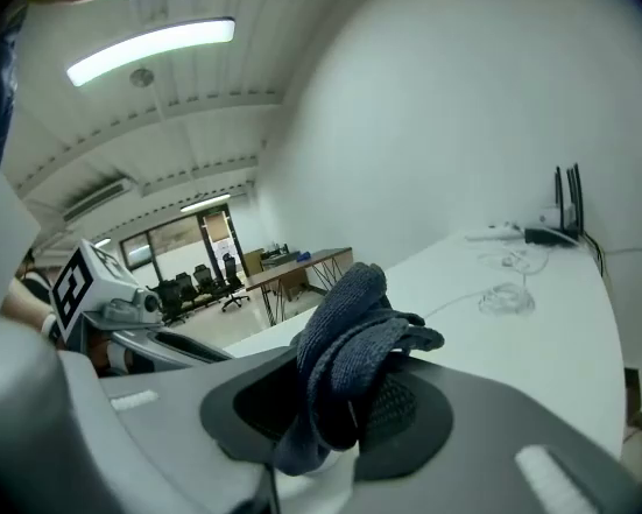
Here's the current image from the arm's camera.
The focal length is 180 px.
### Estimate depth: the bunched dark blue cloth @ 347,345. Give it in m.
0.081 meters

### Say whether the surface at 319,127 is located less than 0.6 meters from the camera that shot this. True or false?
False

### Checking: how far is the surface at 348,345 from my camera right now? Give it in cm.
8.1 centimeters

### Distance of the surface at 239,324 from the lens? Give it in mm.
2451 millimeters

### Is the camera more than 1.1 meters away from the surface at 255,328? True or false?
True

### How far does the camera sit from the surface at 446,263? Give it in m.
0.473 meters

